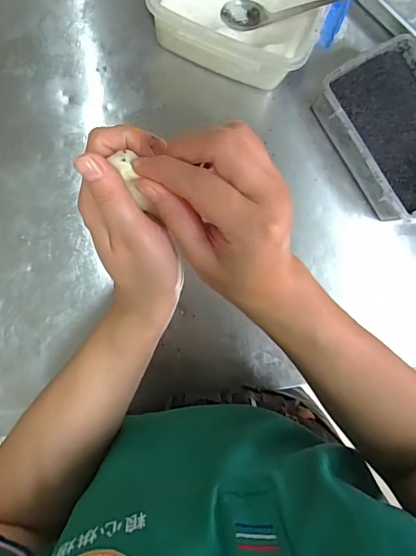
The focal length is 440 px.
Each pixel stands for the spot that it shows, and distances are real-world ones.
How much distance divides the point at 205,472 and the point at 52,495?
0.12 metres

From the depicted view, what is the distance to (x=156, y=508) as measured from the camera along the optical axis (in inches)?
9.59

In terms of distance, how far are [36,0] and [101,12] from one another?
9.1 centimetres

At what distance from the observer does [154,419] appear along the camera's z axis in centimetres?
38.3

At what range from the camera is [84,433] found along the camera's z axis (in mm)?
317

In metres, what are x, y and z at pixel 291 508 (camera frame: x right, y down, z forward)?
(0.043, 0.120, 0.249)

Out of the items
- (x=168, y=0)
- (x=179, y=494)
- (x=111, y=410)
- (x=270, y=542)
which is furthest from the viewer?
(x=168, y=0)

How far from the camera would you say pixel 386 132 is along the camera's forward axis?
0.58 meters

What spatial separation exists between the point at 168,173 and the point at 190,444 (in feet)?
0.62

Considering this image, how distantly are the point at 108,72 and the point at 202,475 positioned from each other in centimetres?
51.7

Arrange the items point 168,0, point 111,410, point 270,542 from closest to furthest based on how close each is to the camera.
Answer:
point 270,542
point 111,410
point 168,0

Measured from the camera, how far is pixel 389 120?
573mm

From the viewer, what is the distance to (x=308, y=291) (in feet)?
1.02

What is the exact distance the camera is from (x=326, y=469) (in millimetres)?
297

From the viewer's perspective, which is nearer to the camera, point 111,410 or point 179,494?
point 179,494

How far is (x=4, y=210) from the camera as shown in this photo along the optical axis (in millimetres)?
535

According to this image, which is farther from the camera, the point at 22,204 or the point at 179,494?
the point at 22,204

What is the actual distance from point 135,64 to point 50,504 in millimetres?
523

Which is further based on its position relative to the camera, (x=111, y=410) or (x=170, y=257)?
(x=111, y=410)

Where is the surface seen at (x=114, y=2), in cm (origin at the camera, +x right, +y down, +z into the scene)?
(-13.0, -38.1, 57.8)

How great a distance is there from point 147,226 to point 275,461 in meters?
0.17

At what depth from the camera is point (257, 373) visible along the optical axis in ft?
1.89

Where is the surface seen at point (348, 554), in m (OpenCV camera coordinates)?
(0.064, 0.127, 0.222)
